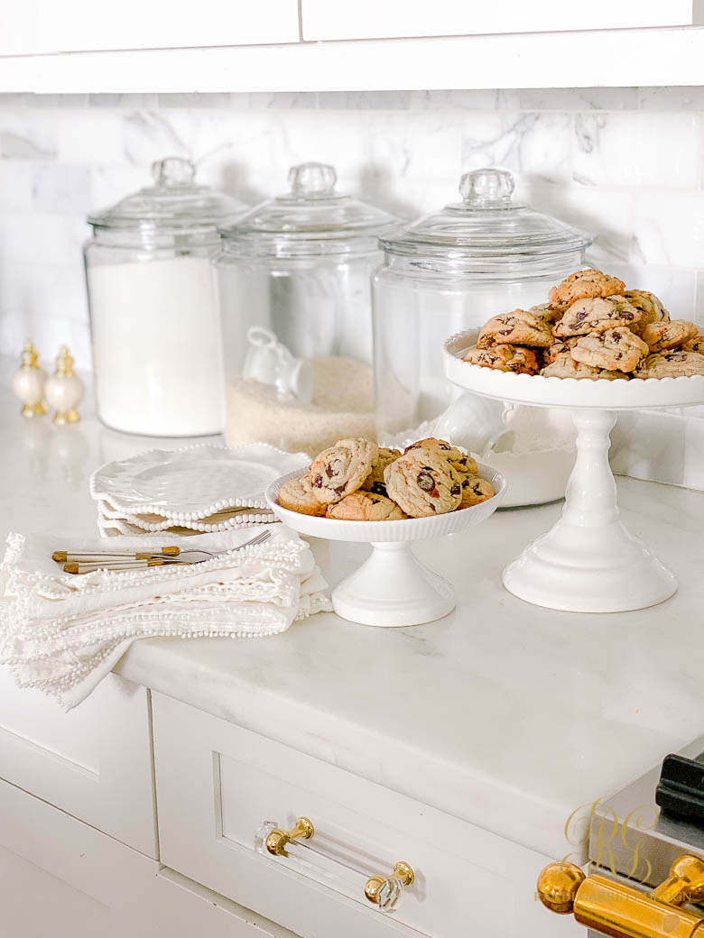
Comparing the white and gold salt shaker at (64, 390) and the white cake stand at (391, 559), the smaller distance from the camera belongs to the white cake stand.
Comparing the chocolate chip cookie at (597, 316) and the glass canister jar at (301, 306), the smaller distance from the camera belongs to the chocolate chip cookie.
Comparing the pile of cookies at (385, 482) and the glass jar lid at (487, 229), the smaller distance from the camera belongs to the pile of cookies.
